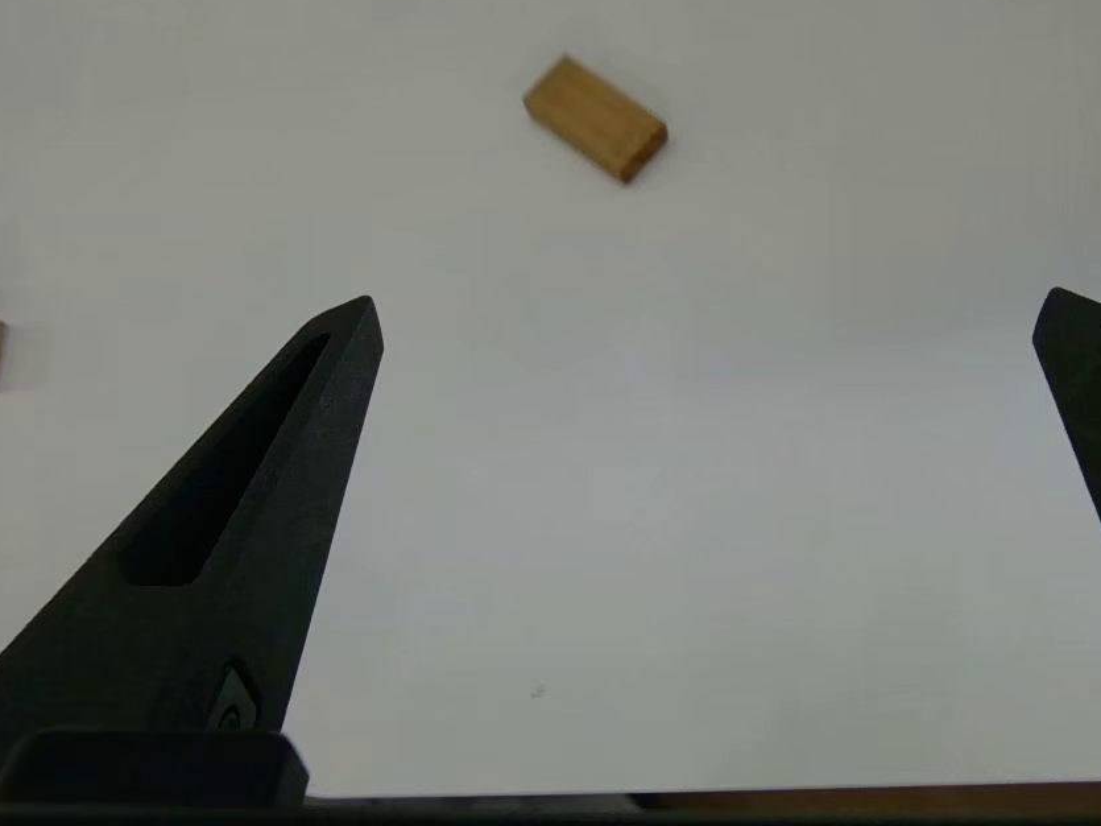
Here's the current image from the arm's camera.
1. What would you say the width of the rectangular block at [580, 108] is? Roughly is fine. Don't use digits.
three centimetres
